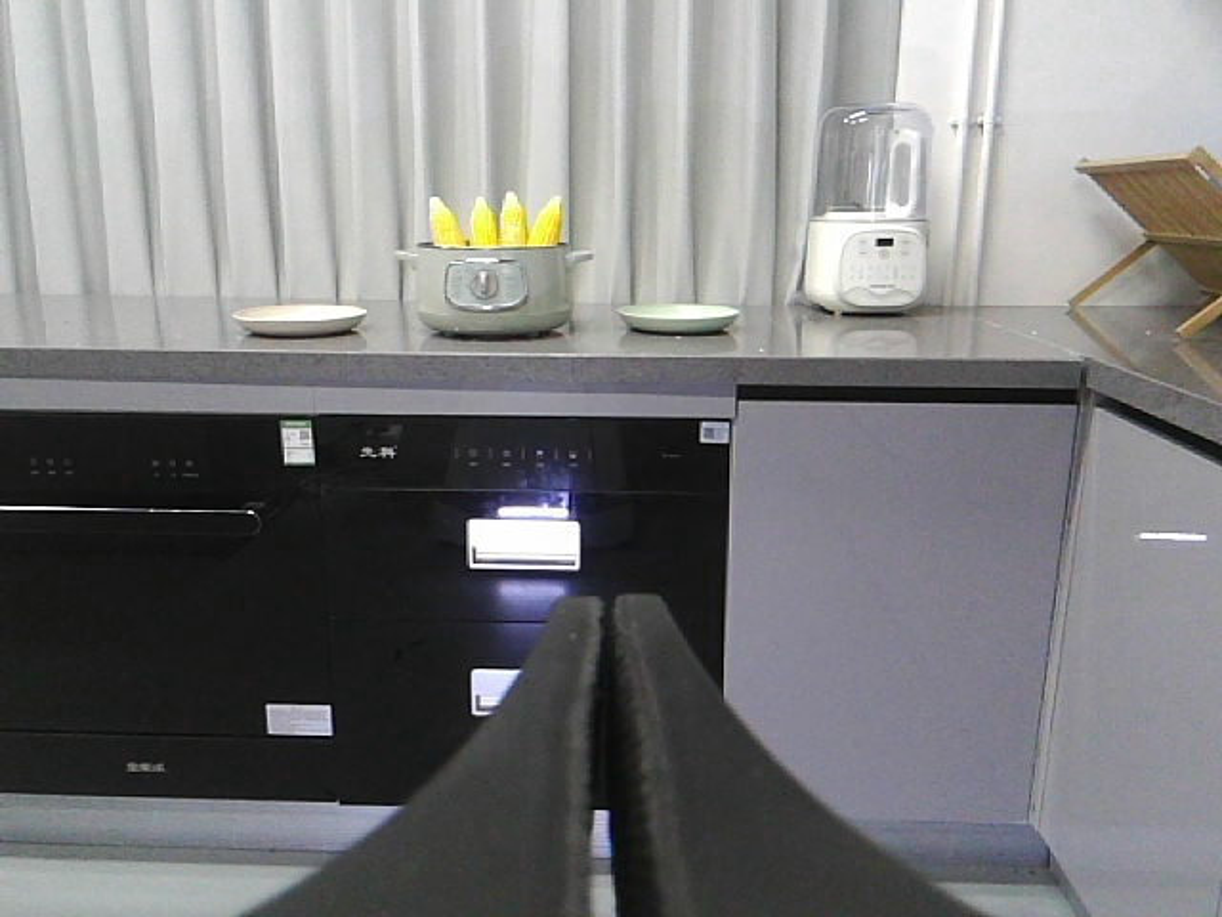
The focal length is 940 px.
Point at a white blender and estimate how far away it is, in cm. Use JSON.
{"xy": [871, 213], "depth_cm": 168.9}
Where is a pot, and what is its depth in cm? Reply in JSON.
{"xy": [493, 289], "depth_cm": 136.3}
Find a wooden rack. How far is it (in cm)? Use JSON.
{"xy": [1154, 213], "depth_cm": 166.4}
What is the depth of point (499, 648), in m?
1.414
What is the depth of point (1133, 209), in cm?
173.6
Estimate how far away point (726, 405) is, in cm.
131.3
